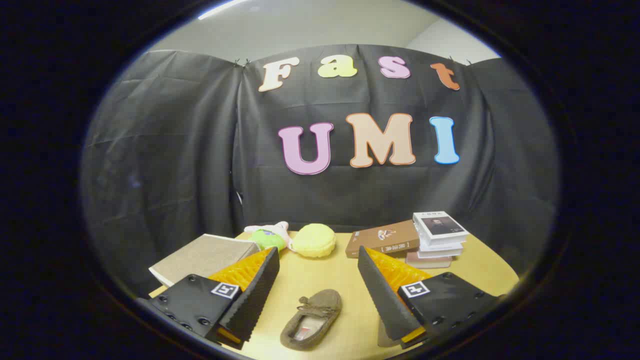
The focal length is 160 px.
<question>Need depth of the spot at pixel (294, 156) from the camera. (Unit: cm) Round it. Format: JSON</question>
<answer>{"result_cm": 94}</answer>
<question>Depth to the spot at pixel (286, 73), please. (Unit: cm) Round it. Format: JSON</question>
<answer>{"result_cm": 87}</answer>
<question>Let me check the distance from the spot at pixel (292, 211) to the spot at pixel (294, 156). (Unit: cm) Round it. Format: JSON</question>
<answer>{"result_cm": 38}</answer>
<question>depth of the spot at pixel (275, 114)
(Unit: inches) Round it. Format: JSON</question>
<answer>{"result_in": 37}</answer>
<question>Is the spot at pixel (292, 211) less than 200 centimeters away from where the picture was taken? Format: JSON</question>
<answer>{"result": true}</answer>
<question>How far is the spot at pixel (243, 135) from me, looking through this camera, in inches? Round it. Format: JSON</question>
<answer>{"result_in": 37}</answer>
